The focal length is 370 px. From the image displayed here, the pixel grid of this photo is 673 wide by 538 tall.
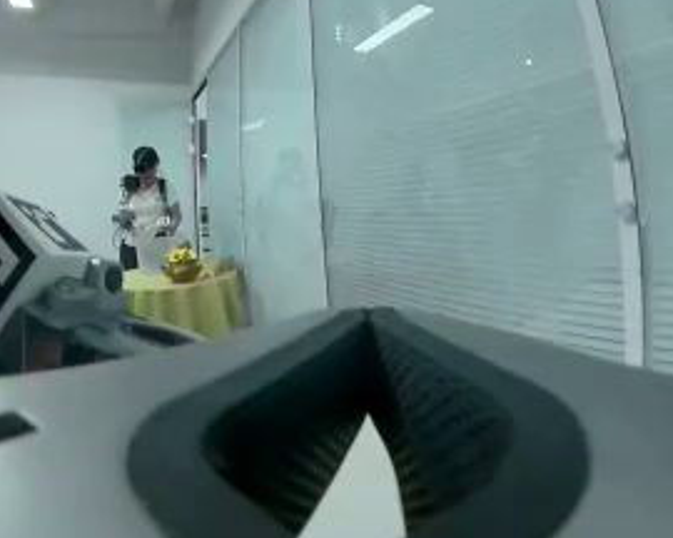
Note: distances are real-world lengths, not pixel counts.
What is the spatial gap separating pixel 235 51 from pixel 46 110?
2476 mm

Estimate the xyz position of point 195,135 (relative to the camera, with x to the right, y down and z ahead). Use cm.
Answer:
(-148.1, -128.9, 360.1)

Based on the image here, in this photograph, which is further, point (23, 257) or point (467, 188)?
point (467, 188)

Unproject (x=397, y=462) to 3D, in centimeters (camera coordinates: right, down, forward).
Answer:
(1.6, 5.6, 11.0)

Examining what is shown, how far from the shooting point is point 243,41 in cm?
210.7

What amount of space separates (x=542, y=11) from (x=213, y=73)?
298.6 centimetres

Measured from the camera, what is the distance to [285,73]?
1.591m

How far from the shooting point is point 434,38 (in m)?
0.805

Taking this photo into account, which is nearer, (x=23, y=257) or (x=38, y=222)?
(x=23, y=257)

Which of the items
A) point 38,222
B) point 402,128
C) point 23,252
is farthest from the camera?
point 402,128

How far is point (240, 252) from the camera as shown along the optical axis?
98.96 inches

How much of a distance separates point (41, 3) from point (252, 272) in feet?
12.584

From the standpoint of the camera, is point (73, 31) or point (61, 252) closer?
point (61, 252)

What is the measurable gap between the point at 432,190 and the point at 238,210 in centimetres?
175.6

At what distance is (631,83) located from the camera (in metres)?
0.465

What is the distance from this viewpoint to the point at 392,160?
104.9 cm

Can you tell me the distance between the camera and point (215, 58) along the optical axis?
269.0cm

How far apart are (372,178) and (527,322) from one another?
0.619 metres

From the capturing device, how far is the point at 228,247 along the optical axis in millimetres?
2771

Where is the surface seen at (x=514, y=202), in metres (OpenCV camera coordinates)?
(0.374, -0.120, 0.743)

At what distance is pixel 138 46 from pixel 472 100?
13.323 ft

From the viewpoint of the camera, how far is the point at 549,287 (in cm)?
71.8

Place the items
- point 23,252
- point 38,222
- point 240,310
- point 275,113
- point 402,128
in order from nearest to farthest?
point 23,252, point 38,222, point 402,128, point 275,113, point 240,310
